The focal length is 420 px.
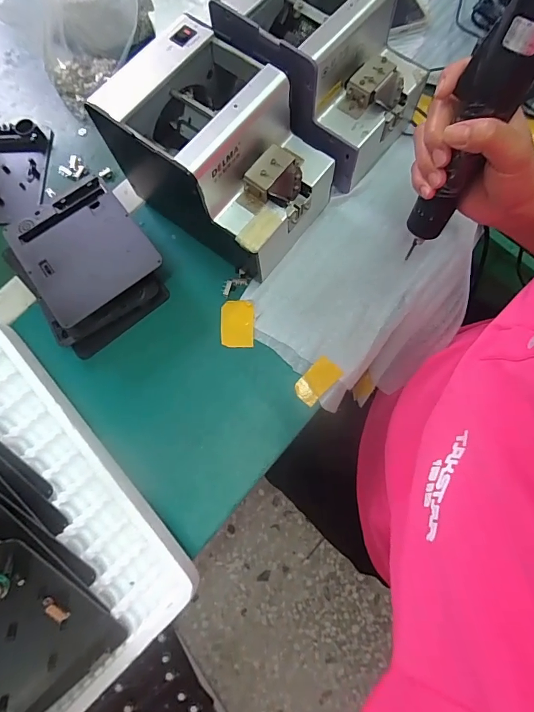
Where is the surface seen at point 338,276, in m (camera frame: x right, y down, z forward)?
(0.077, -0.088, 0.436)

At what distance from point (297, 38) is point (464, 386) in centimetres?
39.7

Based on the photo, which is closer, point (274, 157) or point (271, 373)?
point (274, 157)

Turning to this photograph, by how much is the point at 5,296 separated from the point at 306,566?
0.93 m

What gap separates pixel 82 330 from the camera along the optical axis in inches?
16.37

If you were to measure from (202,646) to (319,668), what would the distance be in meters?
0.27

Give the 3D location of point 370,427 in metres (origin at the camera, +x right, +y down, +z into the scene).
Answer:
(0.125, 0.082, 0.509)

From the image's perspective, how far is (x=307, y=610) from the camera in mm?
1060

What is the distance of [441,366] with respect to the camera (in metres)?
0.41

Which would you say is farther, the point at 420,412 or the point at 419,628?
the point at 420,412

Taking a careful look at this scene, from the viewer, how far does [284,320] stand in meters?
0.43

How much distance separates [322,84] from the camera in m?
0.35

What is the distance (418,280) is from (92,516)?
1.270 feet

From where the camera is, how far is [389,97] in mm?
383

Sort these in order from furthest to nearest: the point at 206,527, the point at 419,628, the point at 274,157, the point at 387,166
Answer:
1. the point at 387,166
2. the point at 206,527
3. the point at 274,157
4. the point at 419,628

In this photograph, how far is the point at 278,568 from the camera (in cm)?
107.6

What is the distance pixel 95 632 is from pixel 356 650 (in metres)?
0.88

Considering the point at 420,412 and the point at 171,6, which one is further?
the point at 171,6

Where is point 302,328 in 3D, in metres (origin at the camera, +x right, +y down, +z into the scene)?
(0.037, -0.030, 0.425)

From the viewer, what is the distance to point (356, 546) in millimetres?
584

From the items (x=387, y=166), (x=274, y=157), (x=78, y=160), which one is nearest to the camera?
(x=274, y=157)

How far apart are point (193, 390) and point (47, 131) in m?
0.38

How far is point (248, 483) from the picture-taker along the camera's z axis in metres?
0.41
